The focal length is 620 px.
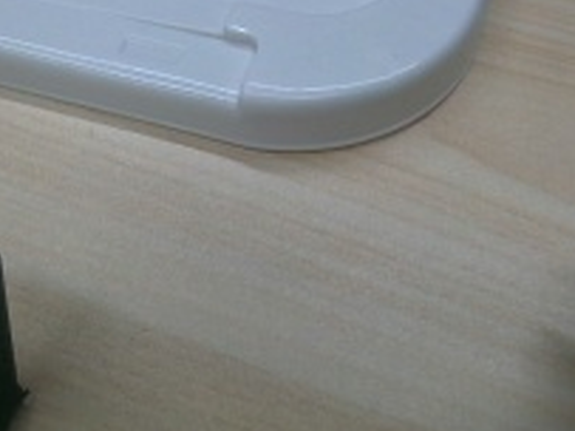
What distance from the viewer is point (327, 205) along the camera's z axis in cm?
11.2

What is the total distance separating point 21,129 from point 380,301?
0.076 meters

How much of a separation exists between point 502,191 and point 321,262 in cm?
3.7

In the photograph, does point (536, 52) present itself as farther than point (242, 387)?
Yes

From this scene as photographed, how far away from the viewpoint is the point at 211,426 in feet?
0.304

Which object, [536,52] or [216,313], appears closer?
[216,313]

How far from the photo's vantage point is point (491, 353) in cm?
10.0

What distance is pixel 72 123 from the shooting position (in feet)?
0.389

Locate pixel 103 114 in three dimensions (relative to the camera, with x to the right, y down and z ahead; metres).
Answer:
(-0.036, -0.020, 0.120)

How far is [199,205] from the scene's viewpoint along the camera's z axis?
111 millimetres

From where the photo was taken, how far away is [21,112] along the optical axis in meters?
0.120

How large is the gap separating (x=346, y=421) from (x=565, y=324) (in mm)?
40

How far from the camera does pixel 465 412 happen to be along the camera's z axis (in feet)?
0.314

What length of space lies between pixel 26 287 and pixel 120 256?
0.017 meters

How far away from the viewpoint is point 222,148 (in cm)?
11.7

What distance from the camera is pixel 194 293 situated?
0.338 ft

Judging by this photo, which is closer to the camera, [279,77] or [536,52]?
[279,77]

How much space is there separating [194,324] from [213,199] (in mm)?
24

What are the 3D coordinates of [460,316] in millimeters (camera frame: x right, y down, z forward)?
(28, 17, 103)

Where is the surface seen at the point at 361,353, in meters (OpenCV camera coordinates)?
(0.012, 0.022, 0.099)

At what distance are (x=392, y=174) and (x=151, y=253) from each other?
0.152 ft
